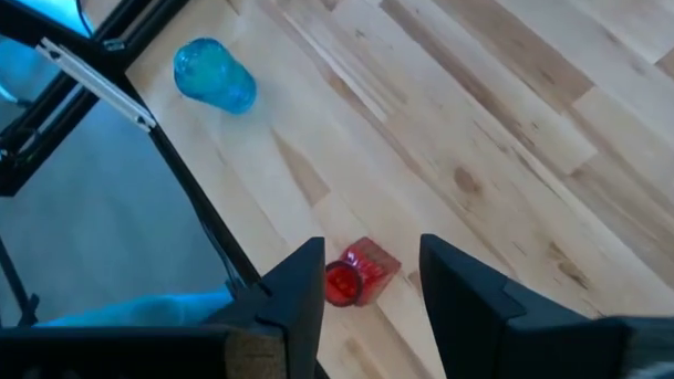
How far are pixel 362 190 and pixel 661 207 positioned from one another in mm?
277

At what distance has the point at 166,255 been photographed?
4.937 ft

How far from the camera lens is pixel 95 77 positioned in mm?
470

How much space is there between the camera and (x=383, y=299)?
15.21 inches

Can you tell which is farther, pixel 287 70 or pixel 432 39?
pixel 287 70

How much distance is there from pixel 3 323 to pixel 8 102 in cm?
120.1

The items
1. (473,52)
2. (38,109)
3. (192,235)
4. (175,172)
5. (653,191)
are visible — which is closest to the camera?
(653,191)

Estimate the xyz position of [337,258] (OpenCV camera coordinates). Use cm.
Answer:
(0.0, 7.7, 40.6)

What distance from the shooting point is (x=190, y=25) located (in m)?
0.51

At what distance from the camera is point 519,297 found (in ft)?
0.22

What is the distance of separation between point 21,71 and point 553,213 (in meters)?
2.68

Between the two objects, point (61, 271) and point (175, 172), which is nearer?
point (175, 172)

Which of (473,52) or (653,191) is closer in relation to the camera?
(653,191)

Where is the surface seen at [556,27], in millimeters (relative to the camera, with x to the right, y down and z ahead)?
(223, -165, 360)

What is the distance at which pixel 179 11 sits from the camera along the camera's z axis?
1.690 feet

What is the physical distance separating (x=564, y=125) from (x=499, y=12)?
0.455 feet

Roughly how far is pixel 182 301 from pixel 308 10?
86.0 centimetres

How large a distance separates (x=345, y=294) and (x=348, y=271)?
0.02 m

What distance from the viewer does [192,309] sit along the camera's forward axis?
1003 millimetres

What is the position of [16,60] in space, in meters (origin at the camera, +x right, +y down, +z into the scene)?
(-1.823, -0.735, 2.032)

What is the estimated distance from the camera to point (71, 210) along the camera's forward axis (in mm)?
1711

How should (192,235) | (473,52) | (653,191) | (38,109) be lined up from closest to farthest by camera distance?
(653,191), (473,52), (38,109), (192,235)

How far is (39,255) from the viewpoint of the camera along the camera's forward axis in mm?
1745
